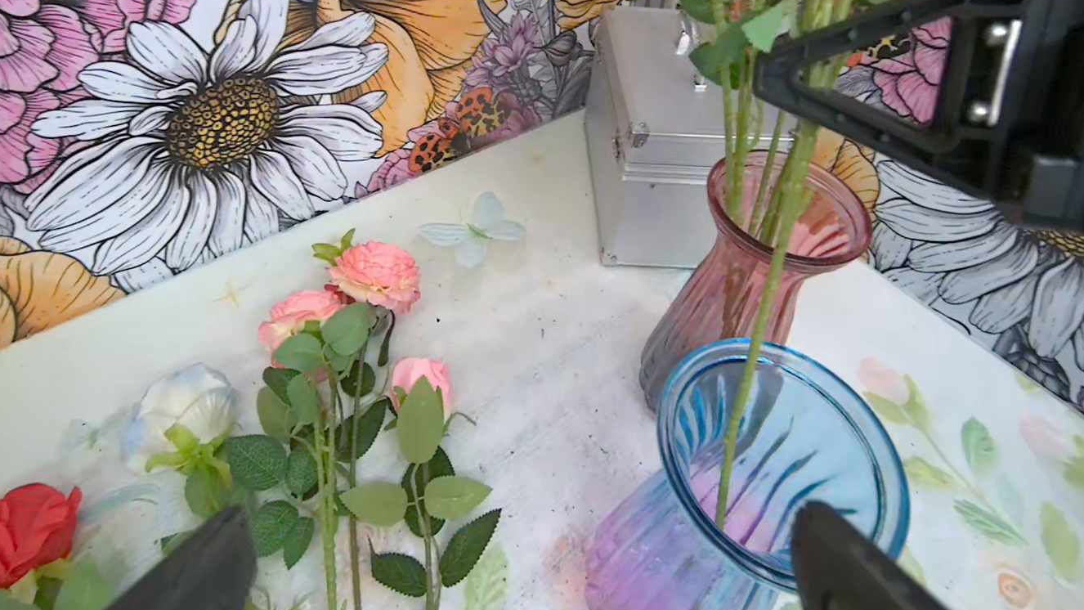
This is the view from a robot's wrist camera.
Can u tell how long the pink rose at column 374, row 271 is
=> around 7.1 cm
Depth-wise, which is further back, the red rose at column 20, row 531 or the blue vase at column 685, row 585?
=> the red rose
